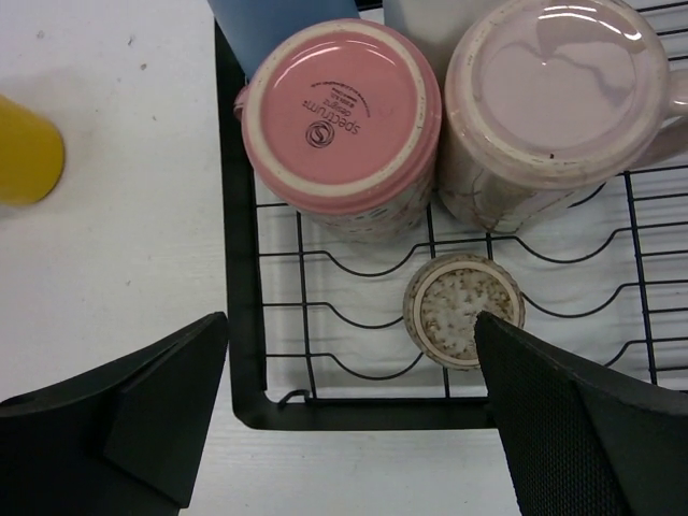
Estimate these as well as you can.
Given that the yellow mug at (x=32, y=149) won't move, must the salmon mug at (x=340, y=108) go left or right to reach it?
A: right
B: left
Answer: B
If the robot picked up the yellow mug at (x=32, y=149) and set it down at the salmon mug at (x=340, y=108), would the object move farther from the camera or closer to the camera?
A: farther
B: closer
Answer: B
